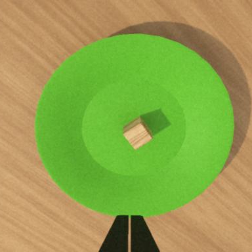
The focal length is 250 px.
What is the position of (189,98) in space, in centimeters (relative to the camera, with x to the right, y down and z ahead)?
(5.7, -2.5, 22.9)

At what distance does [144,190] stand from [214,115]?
103mm

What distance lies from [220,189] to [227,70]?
128 millimetres

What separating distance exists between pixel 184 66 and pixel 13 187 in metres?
0.215

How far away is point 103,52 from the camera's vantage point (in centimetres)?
20.5

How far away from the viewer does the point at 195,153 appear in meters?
0.247

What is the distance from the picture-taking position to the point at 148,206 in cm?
26.0

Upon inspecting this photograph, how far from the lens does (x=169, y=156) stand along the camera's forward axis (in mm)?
255

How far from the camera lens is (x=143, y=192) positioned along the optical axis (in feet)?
0.859

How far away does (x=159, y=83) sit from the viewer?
8.99 inches

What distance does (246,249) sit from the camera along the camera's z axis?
1.003 feet

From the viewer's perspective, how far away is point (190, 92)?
0.225m

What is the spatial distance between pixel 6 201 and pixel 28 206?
0.96 inches

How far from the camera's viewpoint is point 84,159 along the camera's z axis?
0.253m

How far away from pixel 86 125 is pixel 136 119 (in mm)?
47

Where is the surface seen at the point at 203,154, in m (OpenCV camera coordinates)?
(0.075, 0.027, 0.244)

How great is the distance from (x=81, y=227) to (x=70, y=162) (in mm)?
93

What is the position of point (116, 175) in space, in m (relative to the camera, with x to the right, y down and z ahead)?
(-0.010, 0.051, 0.262)
